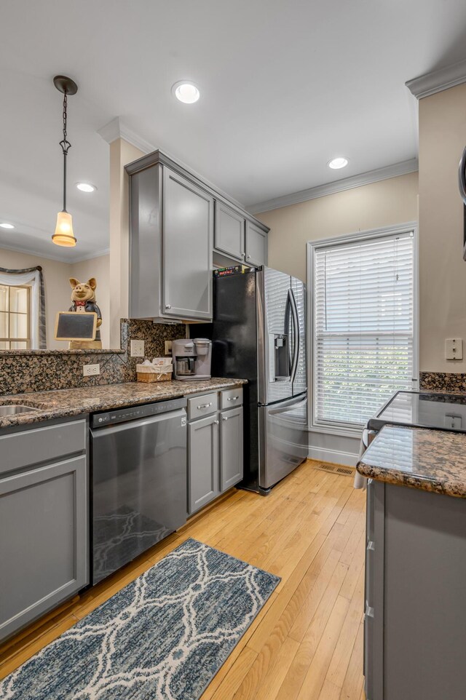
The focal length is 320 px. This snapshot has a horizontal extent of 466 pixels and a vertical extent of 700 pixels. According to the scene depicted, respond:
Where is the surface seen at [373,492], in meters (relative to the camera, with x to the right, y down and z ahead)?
(0.34, 0.34, 0.76)

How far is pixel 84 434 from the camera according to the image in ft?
4.73

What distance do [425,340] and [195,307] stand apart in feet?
5.28

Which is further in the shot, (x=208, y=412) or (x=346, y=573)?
(x=208, y=412)

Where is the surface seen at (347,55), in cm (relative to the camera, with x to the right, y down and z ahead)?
(64, -164, 176)

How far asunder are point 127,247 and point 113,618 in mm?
2194

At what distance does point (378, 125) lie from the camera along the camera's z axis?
2.31m

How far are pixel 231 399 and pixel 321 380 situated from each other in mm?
1215

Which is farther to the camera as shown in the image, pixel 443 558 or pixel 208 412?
pixel 208 412

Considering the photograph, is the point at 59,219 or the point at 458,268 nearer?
the point at 458,268

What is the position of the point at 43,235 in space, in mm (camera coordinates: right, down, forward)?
(-2783, -1683, 4641)

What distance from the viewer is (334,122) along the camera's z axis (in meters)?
2.28

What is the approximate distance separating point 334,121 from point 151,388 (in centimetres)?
228

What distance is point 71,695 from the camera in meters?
1.09

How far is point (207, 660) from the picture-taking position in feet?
3.99

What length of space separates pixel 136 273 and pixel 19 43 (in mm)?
1312

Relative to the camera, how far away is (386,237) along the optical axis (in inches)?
112

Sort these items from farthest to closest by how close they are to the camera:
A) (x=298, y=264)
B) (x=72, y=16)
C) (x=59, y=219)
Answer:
(x=298, y=264) > (x=59, y=219) > (x=72, y=16)

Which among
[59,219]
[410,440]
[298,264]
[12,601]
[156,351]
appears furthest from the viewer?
[298,264]

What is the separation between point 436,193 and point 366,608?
205cm

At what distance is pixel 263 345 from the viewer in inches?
97.9

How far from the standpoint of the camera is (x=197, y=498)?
2.12 meters

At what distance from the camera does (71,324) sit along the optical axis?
7.31 ft
